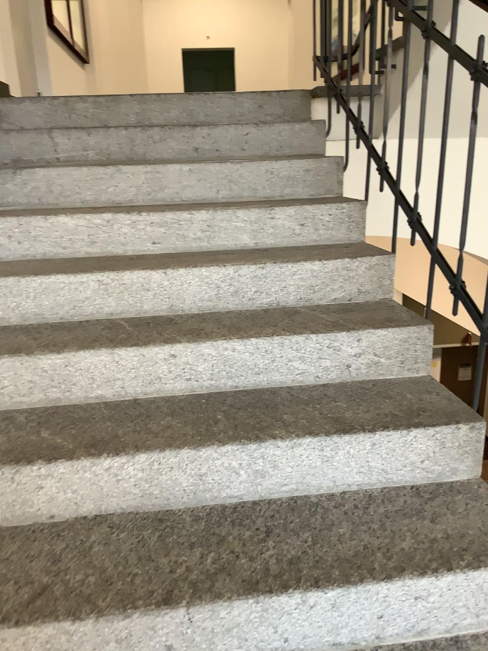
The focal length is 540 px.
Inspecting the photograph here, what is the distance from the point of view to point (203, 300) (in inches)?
69.0

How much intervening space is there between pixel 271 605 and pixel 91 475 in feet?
1.66

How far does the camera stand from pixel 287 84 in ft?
10.6

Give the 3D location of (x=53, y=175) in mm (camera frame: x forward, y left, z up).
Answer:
(2195, 770, 580)

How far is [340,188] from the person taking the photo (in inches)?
90.7

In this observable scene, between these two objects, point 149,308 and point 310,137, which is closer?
point 149,308

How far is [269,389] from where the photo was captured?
5.10 ft

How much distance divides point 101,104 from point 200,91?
1.90ft

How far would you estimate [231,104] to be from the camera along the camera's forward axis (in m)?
2.80

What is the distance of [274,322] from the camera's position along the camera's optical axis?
1.65 meters

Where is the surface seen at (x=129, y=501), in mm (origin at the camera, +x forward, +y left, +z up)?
(1190, 250, -402)

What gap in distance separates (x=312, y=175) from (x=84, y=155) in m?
1.00

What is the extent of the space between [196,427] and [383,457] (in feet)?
1.53

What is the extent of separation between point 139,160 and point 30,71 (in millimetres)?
1257

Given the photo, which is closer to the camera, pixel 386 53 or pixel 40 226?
pixel 40 226

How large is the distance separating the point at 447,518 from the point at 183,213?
1426 mm

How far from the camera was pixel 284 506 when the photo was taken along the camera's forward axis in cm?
117

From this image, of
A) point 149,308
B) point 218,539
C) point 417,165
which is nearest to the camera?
point 218,539

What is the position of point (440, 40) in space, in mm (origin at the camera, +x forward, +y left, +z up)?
(1563, -569, 803)

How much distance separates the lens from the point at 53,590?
3.40ft

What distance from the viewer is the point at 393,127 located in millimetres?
2738

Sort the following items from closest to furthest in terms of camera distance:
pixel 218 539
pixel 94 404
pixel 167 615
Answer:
pixel 167 615 → pixel 218 539 → pixel 94 404

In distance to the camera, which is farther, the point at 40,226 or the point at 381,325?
the point at 40,226
